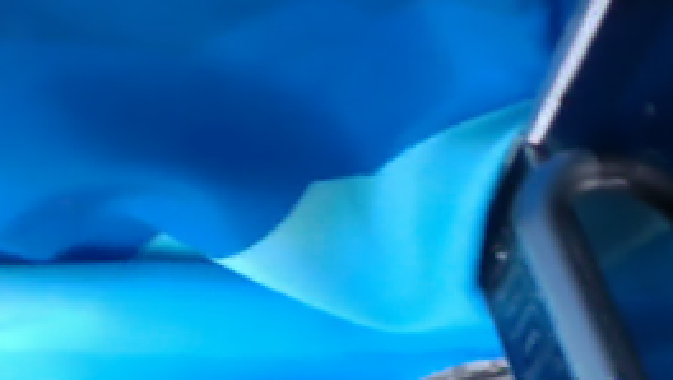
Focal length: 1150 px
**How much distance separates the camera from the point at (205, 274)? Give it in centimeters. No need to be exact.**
46 centimeters

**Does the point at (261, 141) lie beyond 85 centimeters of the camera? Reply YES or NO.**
NO

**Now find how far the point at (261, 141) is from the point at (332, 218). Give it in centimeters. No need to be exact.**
5 centimeters

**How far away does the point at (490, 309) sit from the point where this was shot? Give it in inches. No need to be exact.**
18 inches

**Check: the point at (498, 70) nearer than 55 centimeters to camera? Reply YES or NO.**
YES

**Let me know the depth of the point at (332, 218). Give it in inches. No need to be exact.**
17 inches

